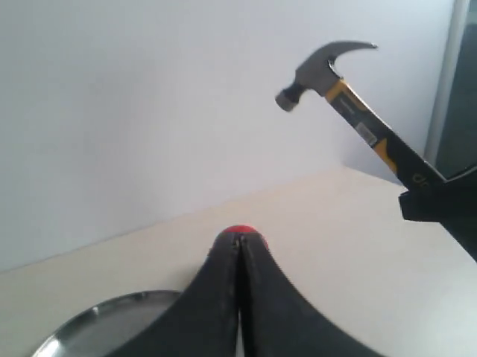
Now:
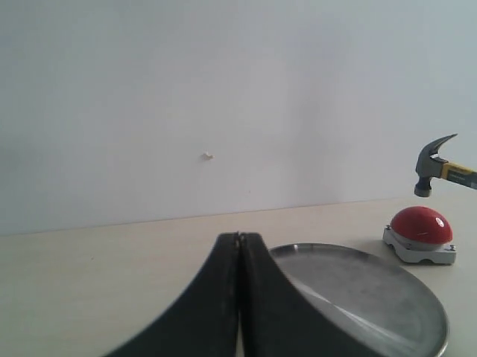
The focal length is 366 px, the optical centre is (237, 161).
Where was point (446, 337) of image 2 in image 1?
out of view
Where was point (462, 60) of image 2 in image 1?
[263, 57]
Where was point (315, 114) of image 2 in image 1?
[115, 124]
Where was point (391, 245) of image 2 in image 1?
hidden
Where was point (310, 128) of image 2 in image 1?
[111, 141]
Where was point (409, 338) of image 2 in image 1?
out of view
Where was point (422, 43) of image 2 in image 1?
[223, 40]
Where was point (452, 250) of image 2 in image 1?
hidden
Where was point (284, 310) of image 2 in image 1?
on the gripper
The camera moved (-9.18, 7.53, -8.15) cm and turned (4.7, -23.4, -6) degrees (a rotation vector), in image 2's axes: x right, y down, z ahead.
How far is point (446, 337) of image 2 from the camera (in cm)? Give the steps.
Same point in image 1: out of view, so can't triangulate
Estimated depth ≈ 40.4 cm
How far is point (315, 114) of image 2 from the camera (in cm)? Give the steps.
Same point in image 1: (115, 124)
Lens distortion: small
Without the rotation = (115, 124) rotated by (-4.7, 23.4, 6) degrees = (272, 151)
Shift in x = 272 − 315 = -43 px
Pixels from centre = 272 − 237 = 35 px
Depth = (focal length × move right − pixels from centre × move ahead) ÷ shift = (366 × (-9.18) − 35 × (-8.15)) ÷ (-43) = (-3359.88 − (-285.25)) ÷ (-43) = -3074.63 ÷ (-43) = 71.5 cm
